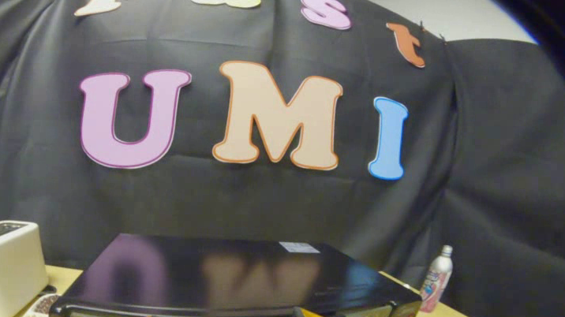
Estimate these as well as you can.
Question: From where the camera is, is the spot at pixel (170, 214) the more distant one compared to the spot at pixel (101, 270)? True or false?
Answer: True.

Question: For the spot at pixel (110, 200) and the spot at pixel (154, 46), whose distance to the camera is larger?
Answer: spot at pixel (154, 46)

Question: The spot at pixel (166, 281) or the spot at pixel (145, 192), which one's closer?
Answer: spot at pixel (166, 281)

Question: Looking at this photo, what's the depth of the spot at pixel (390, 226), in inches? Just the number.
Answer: 31.3

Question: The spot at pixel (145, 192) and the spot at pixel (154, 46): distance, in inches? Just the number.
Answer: 18.4

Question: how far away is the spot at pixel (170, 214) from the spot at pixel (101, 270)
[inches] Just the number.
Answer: 16.6

